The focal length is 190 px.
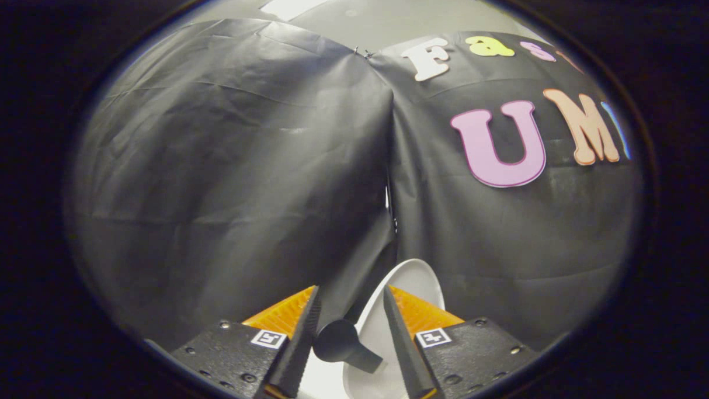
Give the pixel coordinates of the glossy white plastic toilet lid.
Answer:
[415, 280]

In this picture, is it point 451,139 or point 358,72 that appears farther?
point 358,72

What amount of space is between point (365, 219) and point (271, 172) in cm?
26.7

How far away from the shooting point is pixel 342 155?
0.477 metres

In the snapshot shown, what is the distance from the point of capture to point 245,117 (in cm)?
35.1

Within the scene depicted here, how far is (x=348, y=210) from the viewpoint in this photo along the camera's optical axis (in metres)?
0.456

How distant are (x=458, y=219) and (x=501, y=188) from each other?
6.94 inches

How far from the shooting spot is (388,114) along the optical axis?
0.644 m

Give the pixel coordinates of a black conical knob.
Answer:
[337, 340]

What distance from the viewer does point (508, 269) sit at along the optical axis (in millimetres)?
366

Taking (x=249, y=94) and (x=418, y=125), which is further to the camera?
(x=418, y=125)

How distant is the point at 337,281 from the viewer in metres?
0.382

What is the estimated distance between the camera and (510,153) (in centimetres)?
39.7

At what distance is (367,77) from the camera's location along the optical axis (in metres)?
0.711

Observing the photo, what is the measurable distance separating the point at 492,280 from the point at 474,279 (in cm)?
6.2

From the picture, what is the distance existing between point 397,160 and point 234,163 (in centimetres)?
48.0

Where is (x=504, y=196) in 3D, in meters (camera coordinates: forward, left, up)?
(0.411, -0.428, 0.012)

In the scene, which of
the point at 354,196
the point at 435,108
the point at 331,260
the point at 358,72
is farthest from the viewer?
the point at 358,72

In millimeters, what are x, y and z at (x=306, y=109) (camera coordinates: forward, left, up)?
(463, 138, 292)
